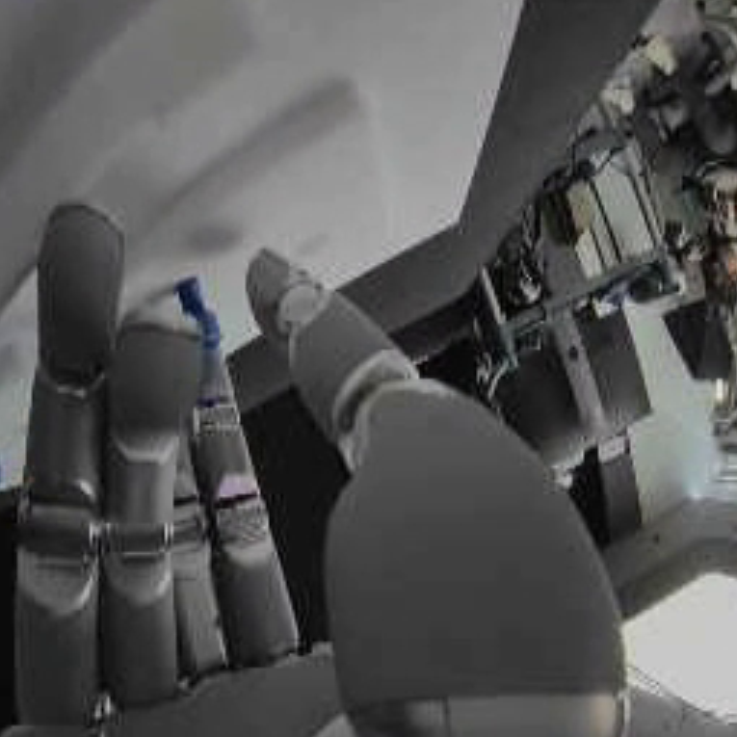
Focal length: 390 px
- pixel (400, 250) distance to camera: 10.1in
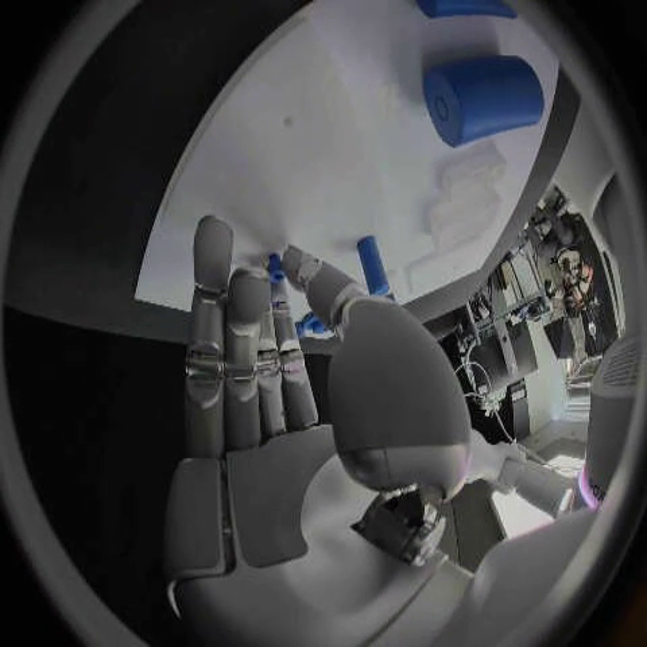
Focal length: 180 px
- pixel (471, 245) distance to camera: 7.8in
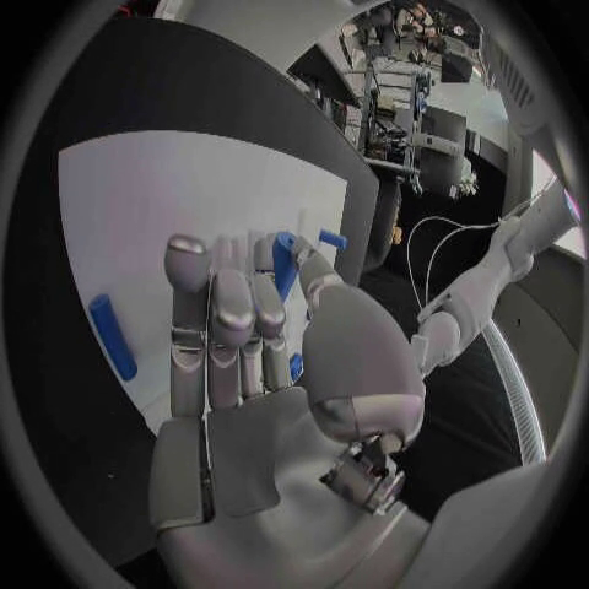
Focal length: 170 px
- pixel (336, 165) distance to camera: 10.0in
